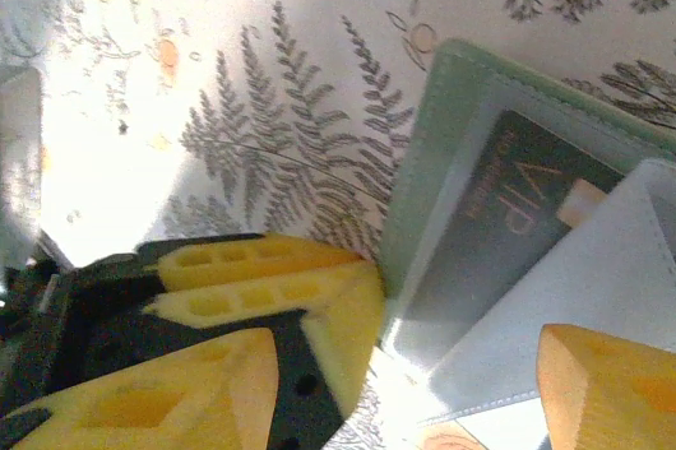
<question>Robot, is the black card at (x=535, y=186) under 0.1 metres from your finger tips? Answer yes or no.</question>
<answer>yes</answer>
